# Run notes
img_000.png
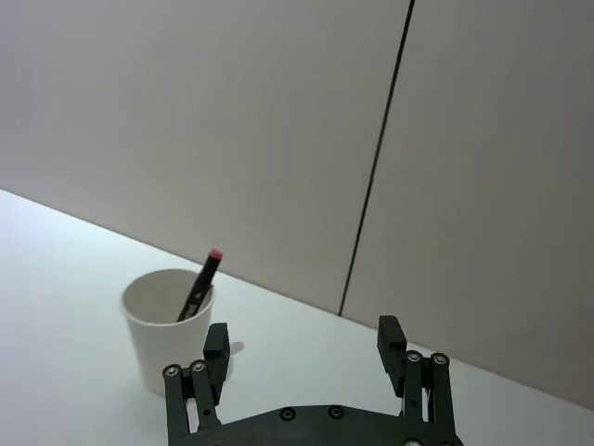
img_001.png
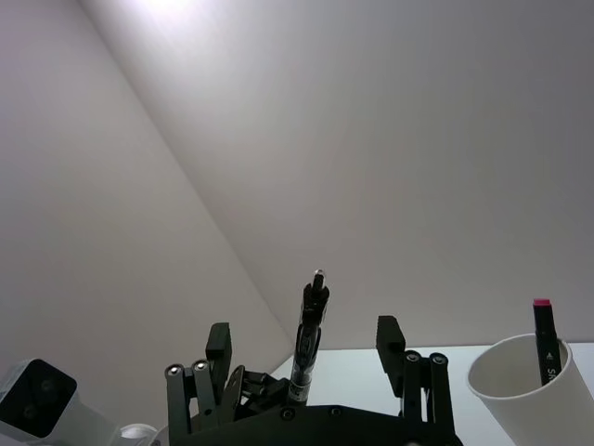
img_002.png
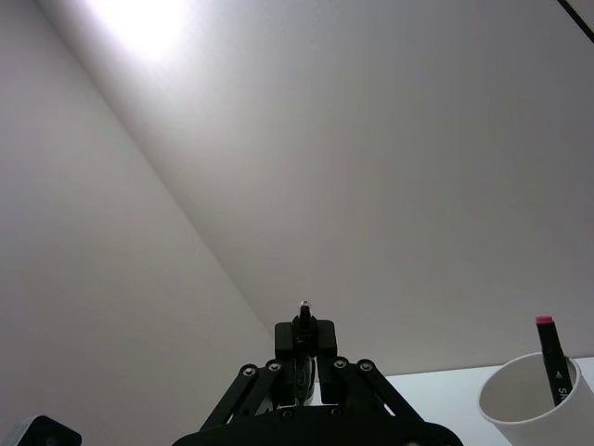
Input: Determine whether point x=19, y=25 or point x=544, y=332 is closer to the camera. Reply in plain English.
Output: Point x=544, y=332 is the nearer one.
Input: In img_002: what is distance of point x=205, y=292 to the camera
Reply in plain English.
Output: Somewhere near 931 mm.
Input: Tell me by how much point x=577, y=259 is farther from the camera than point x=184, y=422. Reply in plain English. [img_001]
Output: It's 295 mm farther away.
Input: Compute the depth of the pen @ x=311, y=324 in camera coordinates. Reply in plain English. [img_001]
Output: Estimated at 163 mm.
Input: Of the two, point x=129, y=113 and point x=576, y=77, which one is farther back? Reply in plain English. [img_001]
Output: The more distant is point x=129, y=113.
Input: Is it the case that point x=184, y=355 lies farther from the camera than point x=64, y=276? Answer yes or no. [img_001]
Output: Yes
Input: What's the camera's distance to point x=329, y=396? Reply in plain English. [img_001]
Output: I'd say 706 mm.
